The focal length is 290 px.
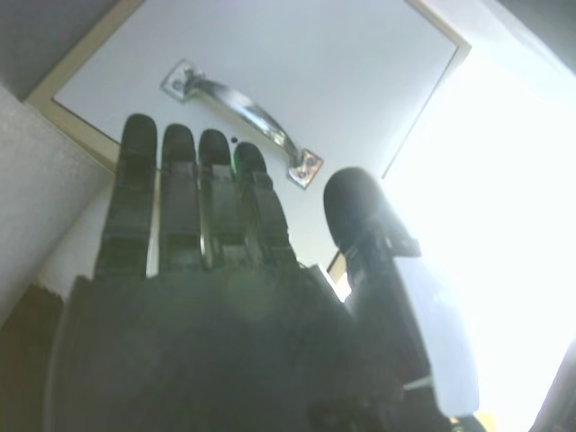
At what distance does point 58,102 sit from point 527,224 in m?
0.667

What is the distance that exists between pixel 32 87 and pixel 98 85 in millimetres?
43

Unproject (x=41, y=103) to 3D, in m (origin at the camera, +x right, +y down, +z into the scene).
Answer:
(-0.179, -0.093, 0.197)

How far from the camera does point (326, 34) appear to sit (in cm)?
25.6

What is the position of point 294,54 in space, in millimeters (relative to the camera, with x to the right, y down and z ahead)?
(5, -156, 248)

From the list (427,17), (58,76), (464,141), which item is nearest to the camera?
(58,76)

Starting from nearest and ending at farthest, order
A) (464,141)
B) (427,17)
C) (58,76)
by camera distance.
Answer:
1. (58,76)
2. (427,17)
3. (464,141)

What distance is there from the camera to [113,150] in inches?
8.14

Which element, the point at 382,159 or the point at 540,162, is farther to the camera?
the point at 540,162

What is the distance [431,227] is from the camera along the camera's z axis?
0.457 meters

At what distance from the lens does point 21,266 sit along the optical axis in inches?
12.55

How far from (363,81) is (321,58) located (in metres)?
0.043

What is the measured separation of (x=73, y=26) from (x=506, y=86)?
62.9cm

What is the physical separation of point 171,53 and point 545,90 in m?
0.654

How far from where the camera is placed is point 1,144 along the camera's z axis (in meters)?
0.197

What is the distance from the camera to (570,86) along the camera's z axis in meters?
0.520

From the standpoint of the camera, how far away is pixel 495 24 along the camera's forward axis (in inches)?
19.28

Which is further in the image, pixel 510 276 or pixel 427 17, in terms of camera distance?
pixel 510 276

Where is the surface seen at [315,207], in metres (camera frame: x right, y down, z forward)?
(0.023, -0.021, 0.250)

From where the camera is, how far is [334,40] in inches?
10.14

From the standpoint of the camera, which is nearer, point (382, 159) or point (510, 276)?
point (382, 159)

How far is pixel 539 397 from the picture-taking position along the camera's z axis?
0.483 metres

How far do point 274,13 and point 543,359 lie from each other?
0.678m
